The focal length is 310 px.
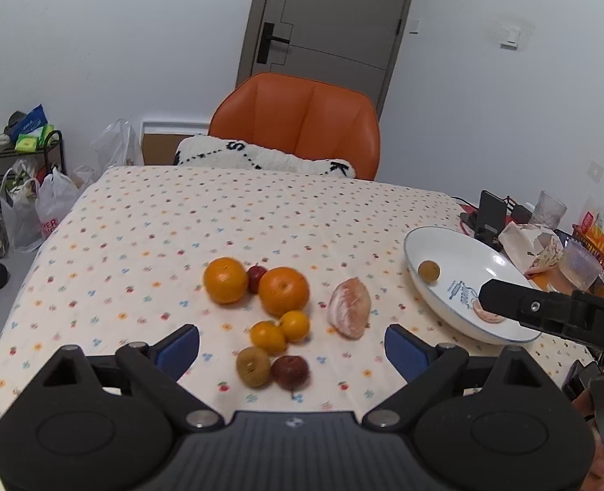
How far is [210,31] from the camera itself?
1271mm

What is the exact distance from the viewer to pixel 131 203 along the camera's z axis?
36.1cm

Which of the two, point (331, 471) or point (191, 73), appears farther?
point (191, 73)

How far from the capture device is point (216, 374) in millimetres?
202

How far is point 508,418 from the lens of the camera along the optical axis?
5.0cm

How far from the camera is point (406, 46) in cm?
146.7

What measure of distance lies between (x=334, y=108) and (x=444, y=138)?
0.751 m

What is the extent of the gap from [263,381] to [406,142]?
1610mm

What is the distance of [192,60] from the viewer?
1.339m

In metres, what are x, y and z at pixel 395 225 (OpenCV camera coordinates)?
(0.144, -0.030, 0.459)

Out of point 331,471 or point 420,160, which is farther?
point 420,160

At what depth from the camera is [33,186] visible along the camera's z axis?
104.8 cm

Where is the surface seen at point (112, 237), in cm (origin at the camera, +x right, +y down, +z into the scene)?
(-20.9, -1.0, 29.6)

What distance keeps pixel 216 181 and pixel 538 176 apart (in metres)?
1.027

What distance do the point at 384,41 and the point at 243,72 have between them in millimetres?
853

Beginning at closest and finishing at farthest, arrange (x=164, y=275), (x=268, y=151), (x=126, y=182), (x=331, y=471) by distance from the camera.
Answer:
(x=331, y=471) → (x=164, y=275) → (x=126, y=182) → (x=268, y=151)

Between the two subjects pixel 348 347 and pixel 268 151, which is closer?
pixel 348 347

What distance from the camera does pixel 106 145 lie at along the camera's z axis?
48.12 inches

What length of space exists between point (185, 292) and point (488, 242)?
1.658ft

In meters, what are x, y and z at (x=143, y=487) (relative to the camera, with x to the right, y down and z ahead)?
(-0.026, 0.041, 0.035)

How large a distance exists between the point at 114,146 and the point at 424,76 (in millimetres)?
1604

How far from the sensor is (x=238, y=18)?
1265 mm

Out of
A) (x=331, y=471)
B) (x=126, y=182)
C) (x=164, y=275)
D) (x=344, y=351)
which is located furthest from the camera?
(x=126, y=182)
